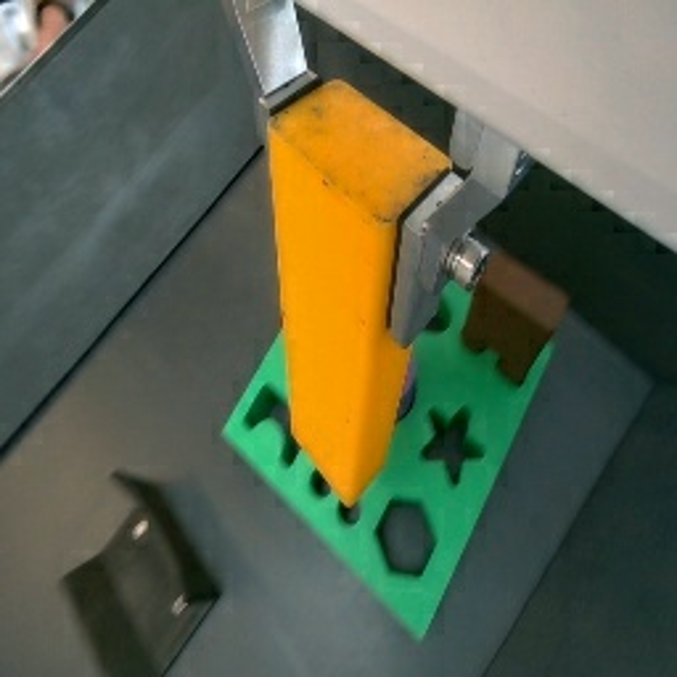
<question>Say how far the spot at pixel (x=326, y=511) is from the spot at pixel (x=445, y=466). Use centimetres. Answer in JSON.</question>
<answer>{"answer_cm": 12.3}</answer>
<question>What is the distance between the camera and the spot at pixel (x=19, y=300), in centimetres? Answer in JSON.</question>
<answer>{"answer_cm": 48.3}</answer>
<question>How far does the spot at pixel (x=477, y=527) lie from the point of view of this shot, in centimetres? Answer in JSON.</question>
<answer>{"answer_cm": 39.5}</answer>
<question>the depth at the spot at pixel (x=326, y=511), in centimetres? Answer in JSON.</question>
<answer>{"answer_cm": 37.3}</answer>
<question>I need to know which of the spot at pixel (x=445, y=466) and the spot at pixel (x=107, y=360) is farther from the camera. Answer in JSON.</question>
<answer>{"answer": "spot at pixel (x=107, y=360)"}</answer>
